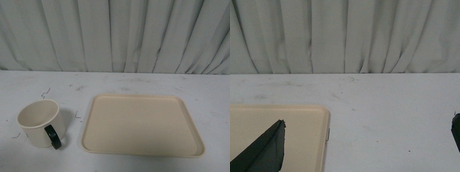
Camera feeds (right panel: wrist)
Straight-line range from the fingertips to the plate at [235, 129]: 43 centimetres.
